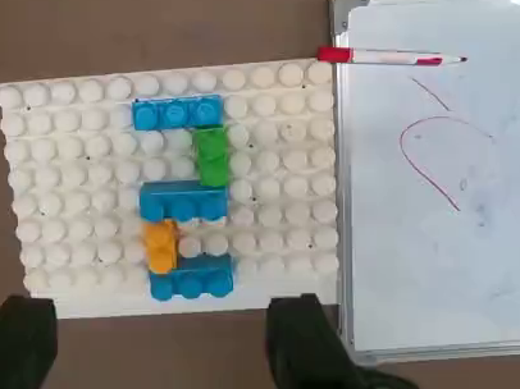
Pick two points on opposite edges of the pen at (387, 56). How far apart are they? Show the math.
Physical span ≈ 16.7 cm
Edge pixels: (316, 54), (466, 59)
Span in the image = √((466 − 316)² + (59 − 54)²) = 150 px
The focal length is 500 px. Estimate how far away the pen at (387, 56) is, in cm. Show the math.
Depth = focal length × physical span ÷ span in the image = 500 × 16.7 ÷ 150 = 55.7 cm
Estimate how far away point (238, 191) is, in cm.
56.2
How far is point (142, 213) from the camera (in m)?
0.522
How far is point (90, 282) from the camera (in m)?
0.591
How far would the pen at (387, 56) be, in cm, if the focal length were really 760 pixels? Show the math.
Depth = focal length × physical span ÷ span in the image = 760 × 16.7 ÷ 150 = 84.6 cm
